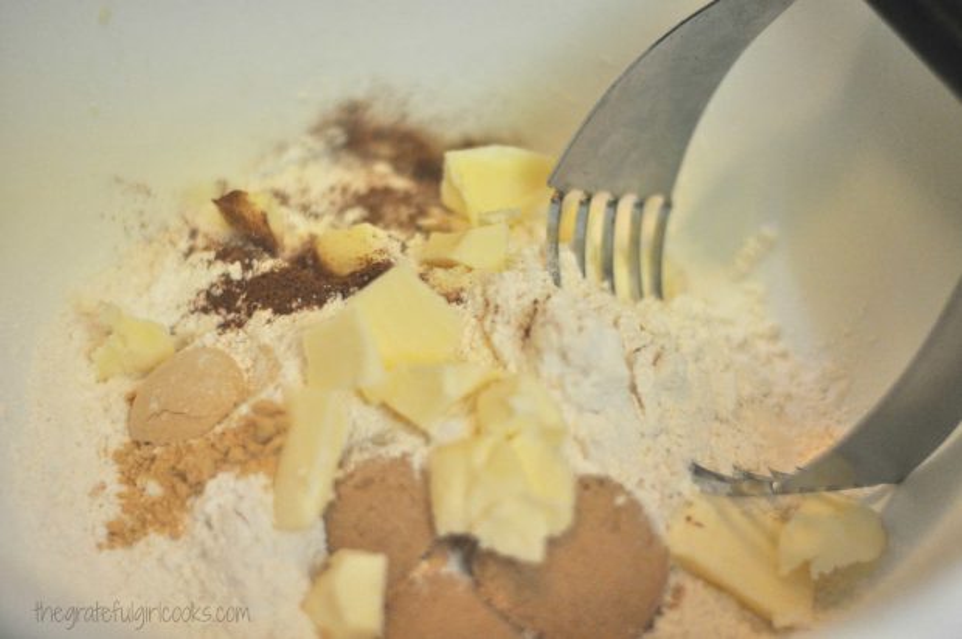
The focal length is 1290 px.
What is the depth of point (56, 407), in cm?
21.1
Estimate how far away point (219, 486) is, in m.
0.20
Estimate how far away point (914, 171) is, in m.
0.23
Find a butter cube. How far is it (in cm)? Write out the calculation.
Position in the image: (740, 557)
Edge pixels: (683, 509), (810, 618)
Size in the image = sqrt((810 - 683)**2 + (618 - 509)**2) = 167 px
Actual size ~ 2.6 cm
Depth = focal length * actual size / size in the image = 1290 * 2.6 / 167 = 20.1 cm
